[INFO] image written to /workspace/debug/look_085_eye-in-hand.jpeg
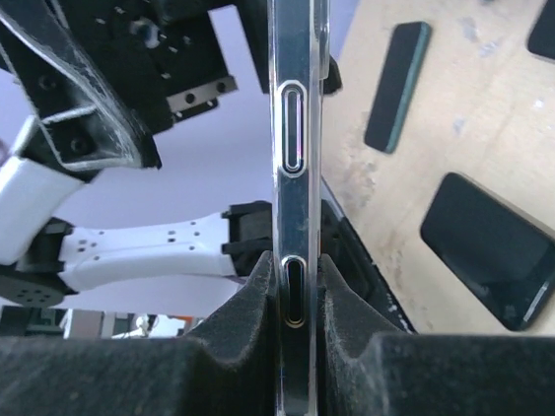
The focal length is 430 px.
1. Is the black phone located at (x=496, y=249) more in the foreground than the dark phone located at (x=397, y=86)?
Yes
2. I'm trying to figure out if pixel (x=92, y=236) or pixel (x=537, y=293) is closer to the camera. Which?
Pixel (x=537, y=293), I think.
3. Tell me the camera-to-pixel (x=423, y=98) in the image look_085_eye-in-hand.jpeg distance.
Pixel (x=423, y=98) in the image look_085_eye-in-hand.jpeg sits about 44.6 centimeters away.
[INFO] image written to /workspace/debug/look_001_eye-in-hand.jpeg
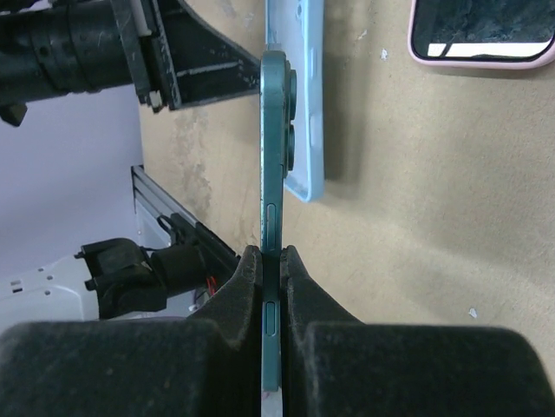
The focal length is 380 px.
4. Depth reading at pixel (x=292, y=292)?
Roughly 9.5 centimeters.
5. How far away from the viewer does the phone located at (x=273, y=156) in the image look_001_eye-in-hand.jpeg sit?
Approximately 11.5 centimeters.
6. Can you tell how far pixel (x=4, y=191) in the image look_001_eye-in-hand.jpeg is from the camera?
Roughly 59.0 centimeters from the viewpoint.
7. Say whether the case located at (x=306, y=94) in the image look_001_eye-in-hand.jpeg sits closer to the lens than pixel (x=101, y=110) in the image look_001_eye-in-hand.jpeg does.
Yes
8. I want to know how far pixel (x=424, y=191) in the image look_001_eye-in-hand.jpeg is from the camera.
Pixel (x=424, y=191) in the image look_001_eye-in-hand.jpeg sits about 23.0 centimeters away.
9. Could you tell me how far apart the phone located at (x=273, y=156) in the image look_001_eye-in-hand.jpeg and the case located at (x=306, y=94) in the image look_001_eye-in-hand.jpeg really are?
15.6 centimeters or so.
